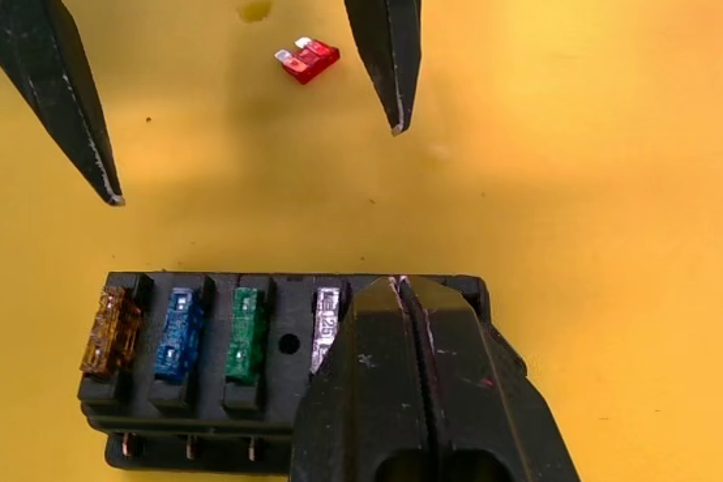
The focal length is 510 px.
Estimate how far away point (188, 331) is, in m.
0.11
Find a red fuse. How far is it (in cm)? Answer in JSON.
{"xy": [317, 55], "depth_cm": 18.1}
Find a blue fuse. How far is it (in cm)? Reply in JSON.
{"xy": [178, 349], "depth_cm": 10.8}
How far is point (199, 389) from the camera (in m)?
0.11
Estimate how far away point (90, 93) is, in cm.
11.8
